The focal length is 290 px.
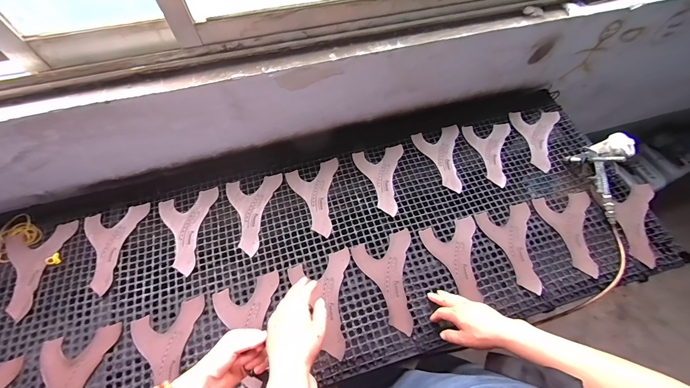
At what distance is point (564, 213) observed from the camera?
2.588 feet

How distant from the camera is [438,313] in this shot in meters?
0.599

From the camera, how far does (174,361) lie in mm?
610

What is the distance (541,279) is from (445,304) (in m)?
0.272

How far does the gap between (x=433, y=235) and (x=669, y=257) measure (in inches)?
23.16

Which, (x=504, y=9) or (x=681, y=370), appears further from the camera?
(x=681, y=370)

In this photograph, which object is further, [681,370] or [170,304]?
[681,370]

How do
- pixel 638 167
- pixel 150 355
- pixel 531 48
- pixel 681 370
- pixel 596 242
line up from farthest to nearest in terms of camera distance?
pixel 638 167 > pixel 681 370 > pixel 531 48 > pixel 596 242 > pixel 150 355

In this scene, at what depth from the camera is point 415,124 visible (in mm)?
899

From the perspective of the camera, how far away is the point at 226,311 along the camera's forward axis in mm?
658

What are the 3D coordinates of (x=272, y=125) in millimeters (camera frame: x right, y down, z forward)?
(-200, -190, 810)

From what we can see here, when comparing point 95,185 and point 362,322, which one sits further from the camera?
point 95,185

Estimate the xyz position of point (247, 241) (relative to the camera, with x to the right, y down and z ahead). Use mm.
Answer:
(-245, 120, 739)

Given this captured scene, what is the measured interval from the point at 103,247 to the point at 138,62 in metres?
0.451

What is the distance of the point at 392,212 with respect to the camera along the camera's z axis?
2.516ft

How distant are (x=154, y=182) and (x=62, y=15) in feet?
1.300

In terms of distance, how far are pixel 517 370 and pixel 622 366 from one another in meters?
0.131

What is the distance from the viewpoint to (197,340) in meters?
0.633

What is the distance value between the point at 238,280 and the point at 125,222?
347mm

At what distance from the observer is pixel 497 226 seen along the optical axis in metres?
0.760

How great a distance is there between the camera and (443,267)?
0.703m

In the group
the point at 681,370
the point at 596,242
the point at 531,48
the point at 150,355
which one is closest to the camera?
the point at 150,355

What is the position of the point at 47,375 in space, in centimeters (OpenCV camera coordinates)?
(-60.5, 36.8, 59.6)
